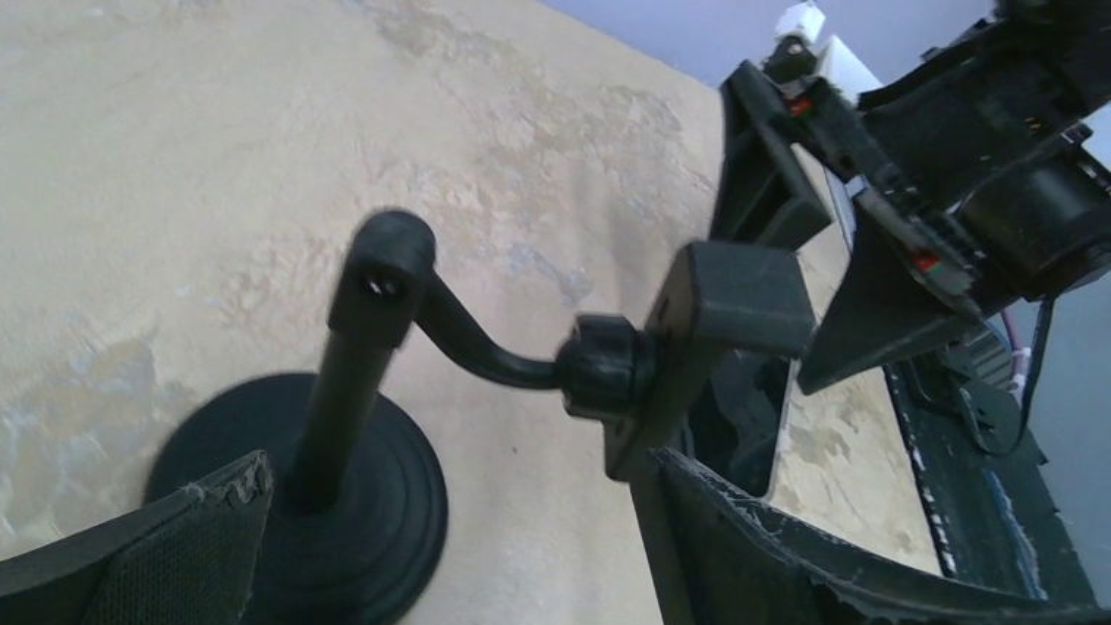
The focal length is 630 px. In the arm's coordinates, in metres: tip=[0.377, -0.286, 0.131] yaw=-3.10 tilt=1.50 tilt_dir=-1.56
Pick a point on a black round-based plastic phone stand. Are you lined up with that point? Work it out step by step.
Black round-based plastic phone stand: at (349, 556)
Where the gripper would land if lowered vertically: (386, 594)
Offset right in the image ≈ -0.015 m
Offset up in the image ≈ 0.011 m
Image right, in the arm's axes = (cos(yaw), sin(yaw)) = (cos(-3.10), sin(-3.10)) = (-0.999, -0.042)
Image up, in the arm's axes = (-sin(yaw), cos(yaw)) = (0.042, -0.999)
Move = offset right × image right + offset up × image up = -0.015 × (-0.999, -0.042) + 0.011 × (0.042, -0.999) = (0.015, -0.010) m
New position = tip + move = (0.377, -0.286) + (0.015, -0.010) = (0.392, -0.296) m
Distance to move = √(0.015² + (-0.010)²) = 0.018 m
Lined up (within 0.02 m)? 0.018 < 0.02, so yes
